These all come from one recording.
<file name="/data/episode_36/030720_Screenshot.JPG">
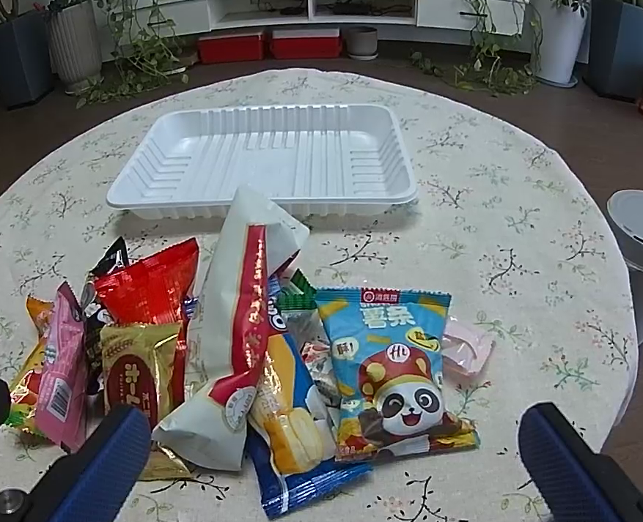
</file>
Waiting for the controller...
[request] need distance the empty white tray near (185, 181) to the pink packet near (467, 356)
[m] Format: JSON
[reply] {"value_m": 0.327}
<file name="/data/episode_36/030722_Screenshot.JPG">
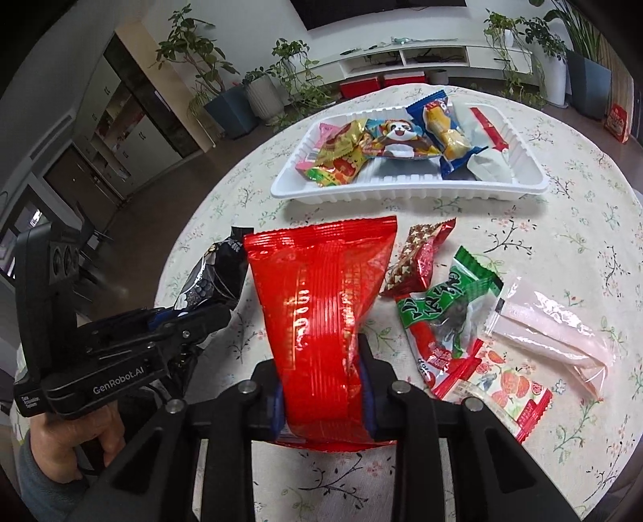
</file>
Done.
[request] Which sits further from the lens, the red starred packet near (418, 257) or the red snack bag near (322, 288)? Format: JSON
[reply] {"value": "red starred packet"}
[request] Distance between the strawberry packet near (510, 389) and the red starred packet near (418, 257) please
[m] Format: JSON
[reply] {"value_m": 0.100}
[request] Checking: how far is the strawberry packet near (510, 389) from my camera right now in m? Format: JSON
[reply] {"value_m": 0.095}
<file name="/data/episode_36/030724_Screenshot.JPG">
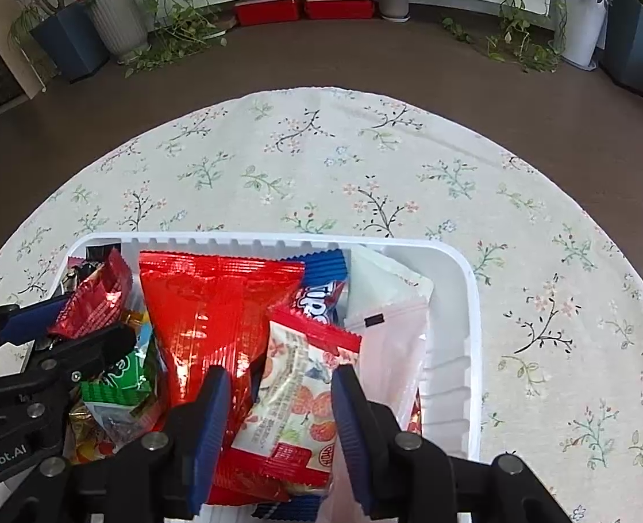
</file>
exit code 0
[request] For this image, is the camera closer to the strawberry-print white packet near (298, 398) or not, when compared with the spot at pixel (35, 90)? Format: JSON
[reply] {"value": true}
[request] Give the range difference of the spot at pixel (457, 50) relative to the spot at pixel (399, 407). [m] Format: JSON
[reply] {"value_m": 1.167}
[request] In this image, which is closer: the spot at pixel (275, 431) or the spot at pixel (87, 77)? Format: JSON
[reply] {"value": "spot at pixel (275, 431)"}
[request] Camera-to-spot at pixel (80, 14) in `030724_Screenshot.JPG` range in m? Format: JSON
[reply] {"value_m": 1.358}
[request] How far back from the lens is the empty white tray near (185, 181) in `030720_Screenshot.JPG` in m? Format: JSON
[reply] {"value_m": 0.443}
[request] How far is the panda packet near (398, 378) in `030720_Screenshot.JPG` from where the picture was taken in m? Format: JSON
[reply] {"value_m": 0.222}
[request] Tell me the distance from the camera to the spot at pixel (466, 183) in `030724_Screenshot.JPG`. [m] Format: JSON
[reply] {"value_m": 0.255}
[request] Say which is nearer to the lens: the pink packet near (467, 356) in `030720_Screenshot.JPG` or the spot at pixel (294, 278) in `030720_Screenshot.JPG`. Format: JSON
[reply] {"value": "pink packet near (467, 356) in `030720_Screenshot.JPG`"}
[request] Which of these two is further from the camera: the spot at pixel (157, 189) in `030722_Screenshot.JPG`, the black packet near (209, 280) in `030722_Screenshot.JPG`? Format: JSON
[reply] {"value": "spot at pixel (157, 189) in `030722_Screenshot.JPG`"}
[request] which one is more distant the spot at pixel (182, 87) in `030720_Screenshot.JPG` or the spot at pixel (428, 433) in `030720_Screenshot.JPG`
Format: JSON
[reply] {"value": "spot at pixel (182, 87) in `030720_Screenshot.JPG`"}
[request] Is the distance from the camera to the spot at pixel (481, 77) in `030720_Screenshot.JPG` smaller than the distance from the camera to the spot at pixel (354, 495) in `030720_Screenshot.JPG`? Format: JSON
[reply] {"value": false}
